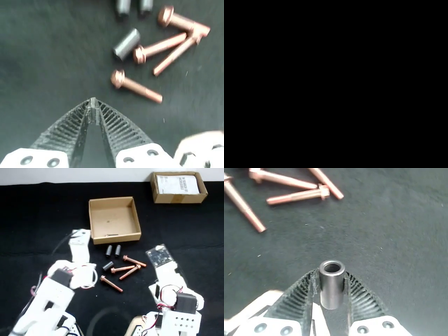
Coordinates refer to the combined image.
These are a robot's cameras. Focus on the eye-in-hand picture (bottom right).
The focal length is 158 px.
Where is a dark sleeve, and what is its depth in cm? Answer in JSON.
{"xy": [332, 287], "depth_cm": 12.1}
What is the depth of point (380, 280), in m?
0.245
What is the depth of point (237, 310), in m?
0.207
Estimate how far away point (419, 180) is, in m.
0.249
